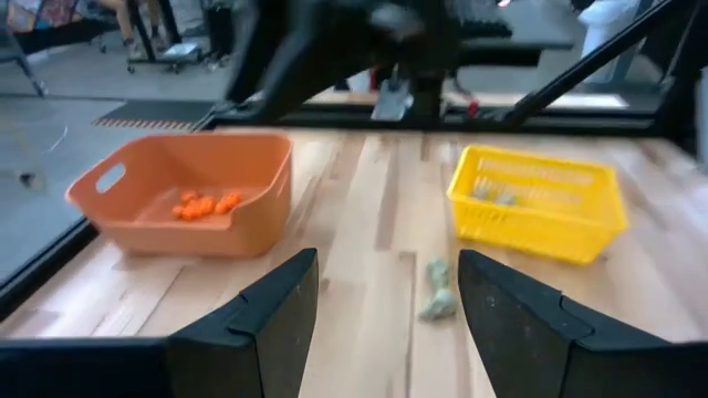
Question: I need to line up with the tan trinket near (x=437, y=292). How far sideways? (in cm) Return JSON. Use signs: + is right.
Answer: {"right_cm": 5.8}

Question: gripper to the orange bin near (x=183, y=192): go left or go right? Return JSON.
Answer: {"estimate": "left"}

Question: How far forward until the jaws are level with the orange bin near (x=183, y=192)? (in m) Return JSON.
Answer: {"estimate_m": 0.336}

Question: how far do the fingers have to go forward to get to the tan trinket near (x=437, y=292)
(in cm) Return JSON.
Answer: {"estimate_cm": 16.4}

